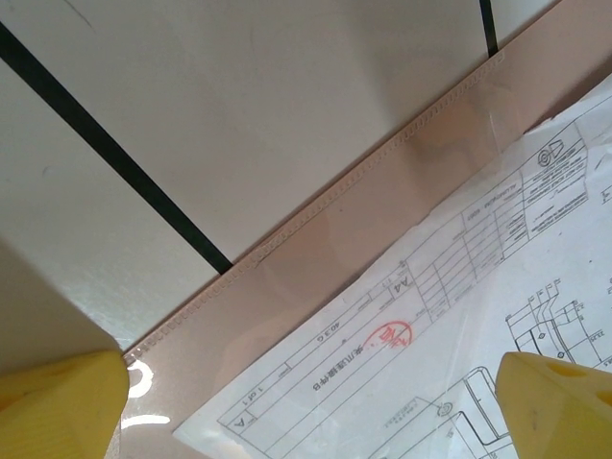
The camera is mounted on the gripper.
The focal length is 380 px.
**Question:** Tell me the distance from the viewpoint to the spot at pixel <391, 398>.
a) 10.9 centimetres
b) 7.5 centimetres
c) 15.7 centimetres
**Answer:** c)

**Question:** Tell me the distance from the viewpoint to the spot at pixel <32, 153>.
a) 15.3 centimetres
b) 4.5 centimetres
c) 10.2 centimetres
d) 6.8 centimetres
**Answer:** d)

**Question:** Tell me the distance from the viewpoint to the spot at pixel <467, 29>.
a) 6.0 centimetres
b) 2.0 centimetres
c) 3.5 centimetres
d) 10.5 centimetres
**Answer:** d)

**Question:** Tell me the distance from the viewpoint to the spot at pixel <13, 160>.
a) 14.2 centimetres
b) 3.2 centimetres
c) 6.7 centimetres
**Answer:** c)

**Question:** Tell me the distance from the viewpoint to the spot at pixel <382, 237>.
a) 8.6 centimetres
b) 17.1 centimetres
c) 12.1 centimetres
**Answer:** c)

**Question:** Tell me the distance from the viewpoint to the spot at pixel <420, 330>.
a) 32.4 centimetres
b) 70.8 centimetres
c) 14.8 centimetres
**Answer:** c)

